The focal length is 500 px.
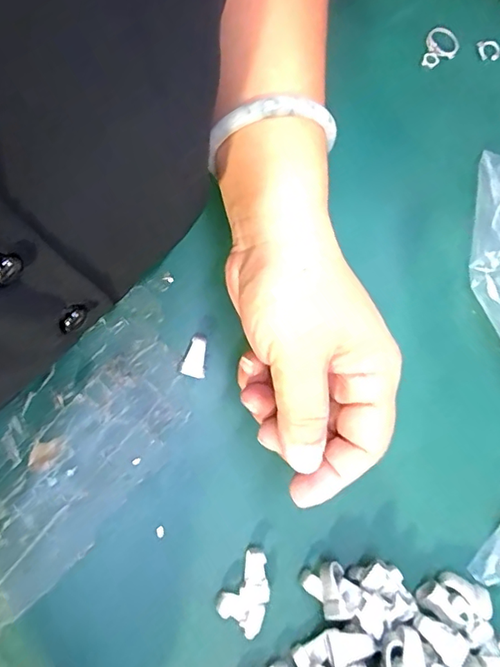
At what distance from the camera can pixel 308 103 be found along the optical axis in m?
0.231

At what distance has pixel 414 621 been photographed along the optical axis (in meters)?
0.285

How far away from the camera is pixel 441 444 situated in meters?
0.309

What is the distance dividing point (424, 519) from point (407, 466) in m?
0.026

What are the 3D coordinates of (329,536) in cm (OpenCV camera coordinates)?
(3.8, 10.2, 29.6)

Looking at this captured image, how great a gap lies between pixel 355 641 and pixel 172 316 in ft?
0.584

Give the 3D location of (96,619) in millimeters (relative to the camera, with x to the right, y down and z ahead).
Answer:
(-78, 138, 268)

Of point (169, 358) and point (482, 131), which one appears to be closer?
point (169, 358)

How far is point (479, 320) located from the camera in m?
0.315

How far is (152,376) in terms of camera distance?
0.930 ft

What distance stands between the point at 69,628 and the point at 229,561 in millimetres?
84

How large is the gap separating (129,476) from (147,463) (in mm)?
11

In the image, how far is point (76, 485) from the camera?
0.273 metres

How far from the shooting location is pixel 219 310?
29.2cm

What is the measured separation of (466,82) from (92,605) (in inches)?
15.07

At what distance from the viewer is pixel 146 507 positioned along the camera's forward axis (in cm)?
27.9

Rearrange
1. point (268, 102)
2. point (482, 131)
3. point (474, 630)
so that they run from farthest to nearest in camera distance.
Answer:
point (482, 131)
point (474, 630)
point (268, 102)

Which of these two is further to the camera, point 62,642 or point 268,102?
point 62,642

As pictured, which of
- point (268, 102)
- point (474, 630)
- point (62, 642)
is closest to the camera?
point (268, 102)

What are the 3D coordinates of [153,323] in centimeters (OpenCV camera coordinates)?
(-5.6, -0.7, 28.5)

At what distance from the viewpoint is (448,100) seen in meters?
0.330

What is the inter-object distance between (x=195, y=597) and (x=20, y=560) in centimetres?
9.0

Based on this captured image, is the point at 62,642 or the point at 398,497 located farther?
the point at 398,497
